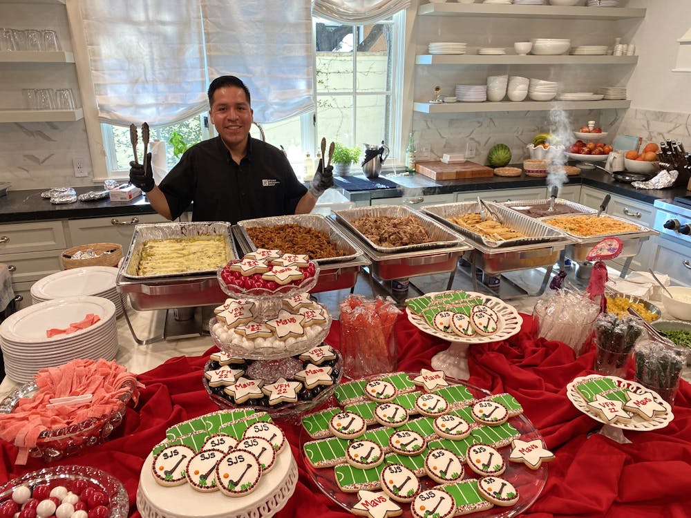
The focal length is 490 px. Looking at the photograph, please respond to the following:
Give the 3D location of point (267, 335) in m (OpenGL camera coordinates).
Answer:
(-0.18, -0.18, -1.16)

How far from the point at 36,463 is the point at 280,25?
359cm

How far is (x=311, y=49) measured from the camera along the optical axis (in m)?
4.02

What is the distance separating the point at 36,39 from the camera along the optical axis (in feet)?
11.0

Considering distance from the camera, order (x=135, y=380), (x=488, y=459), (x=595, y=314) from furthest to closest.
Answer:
1. (x=595, y=314)
2. (x=135, y=380)
3. (x=488, y=459)

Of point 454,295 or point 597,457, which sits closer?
point 597,457

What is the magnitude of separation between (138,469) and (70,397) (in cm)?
27

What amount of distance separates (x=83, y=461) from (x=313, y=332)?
1.99ft

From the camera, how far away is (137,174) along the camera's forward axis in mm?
2189

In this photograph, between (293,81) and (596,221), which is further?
(293,81)

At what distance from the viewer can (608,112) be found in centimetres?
488

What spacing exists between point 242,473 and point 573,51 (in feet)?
15.7

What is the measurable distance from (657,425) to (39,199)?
382 cm

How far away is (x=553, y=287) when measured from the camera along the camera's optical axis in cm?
204

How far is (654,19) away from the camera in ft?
14.2

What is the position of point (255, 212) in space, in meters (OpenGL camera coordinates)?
(-0.51, 0.26, -2.77)

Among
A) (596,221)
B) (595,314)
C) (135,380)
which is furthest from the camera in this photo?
(596,221)

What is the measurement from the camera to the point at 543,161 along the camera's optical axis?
4312 mm

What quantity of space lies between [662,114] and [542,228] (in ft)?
9.94

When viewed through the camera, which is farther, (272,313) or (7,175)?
(7,175)

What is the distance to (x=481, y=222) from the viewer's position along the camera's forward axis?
7.75 feet

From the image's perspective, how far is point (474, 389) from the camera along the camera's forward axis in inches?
53.9

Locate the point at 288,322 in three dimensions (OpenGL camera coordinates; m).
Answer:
(-0.14, -0.16, -1.20)
